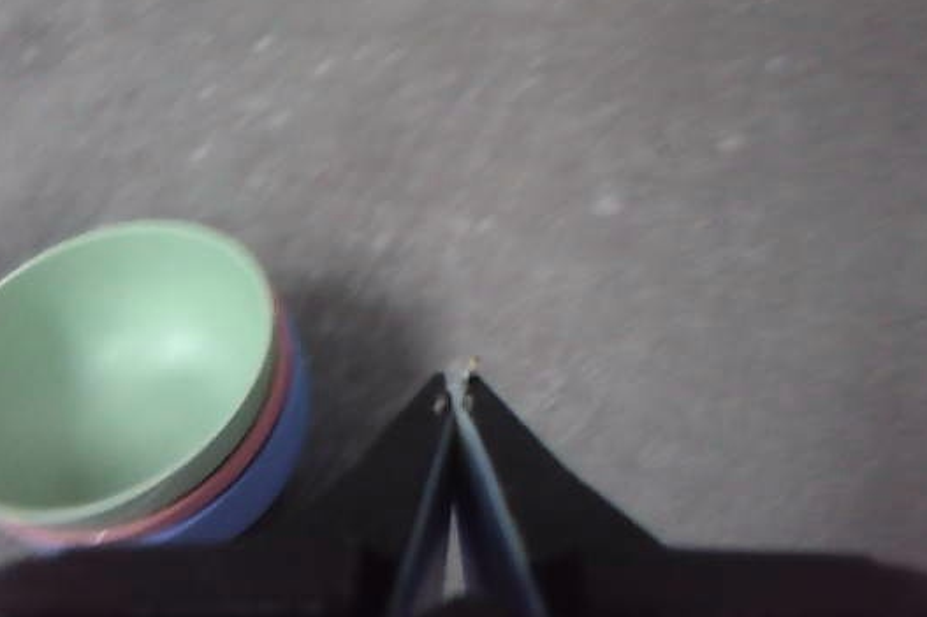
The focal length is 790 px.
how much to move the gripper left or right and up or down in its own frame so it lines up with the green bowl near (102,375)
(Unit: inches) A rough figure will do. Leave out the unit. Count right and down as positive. (-7, 6)
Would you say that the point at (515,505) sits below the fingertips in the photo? yes
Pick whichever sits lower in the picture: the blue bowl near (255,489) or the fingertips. the blue bowl near (255,489)
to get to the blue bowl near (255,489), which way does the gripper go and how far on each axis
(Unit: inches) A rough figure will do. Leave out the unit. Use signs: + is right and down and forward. (-4, 7, 7)
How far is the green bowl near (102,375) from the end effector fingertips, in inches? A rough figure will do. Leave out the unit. 14
